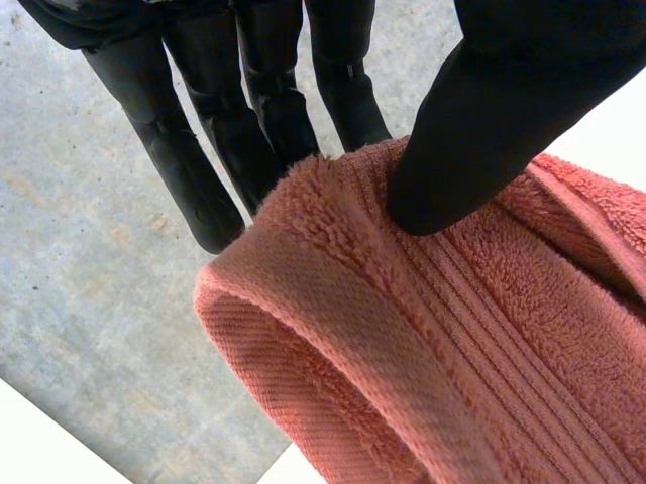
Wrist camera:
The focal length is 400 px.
(1) What distance is there between the surface at [71, 180] and the surface at [82, 425]? Reply in plain English.
Solution: My estimate is 37.7 cm.
(2) What distance is there between the surface at [148, 188] and the surface at [455, 35]? Reply in plain English.
Solution: My estimate is 62.1 cm.
(3) What distance is there between the surface at [54, 446] and the surface at [135, 366]? Reply in plain English.
Solution: My estimate is 14.1 cm.
(4) What is the distance between the camera and the surface at [71, 180]? Reply in plain English.
Solution: 60.6 cm from the camera.
(5) Camera distance of the surface at [135, 366]? Reply in plain English.
Solution: It's roughly 62.2 cm from the lens.
(6) distance from camera to the surface at [82, 425]? Reply in plain English.
Solution: The surface at [82, 425] sits about 60.4 cm away.
(7) Which is nearer to the camera, would you say: the surface at [148, 188] or the surface at [455, 35]? Reply in plain English.
Solution: It looks like the surface at [148, 188] is nearer.
